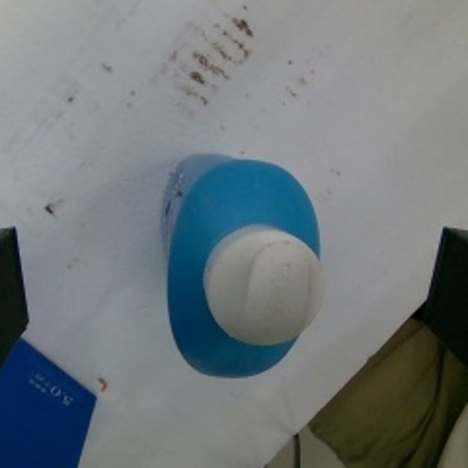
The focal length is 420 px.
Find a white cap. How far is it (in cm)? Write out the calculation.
Location: (264, 270)
Edges: (205, 285), (322, 285)
Apparent span = 322 − 205 = 117 px
True span ≈ 3.1 cm
Depth = focal length × true span / apparent span = 420 × 3.1 / 117 = 11.1 cm
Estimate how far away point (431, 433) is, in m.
0.454
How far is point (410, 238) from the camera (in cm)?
31.2
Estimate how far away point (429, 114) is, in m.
0.298
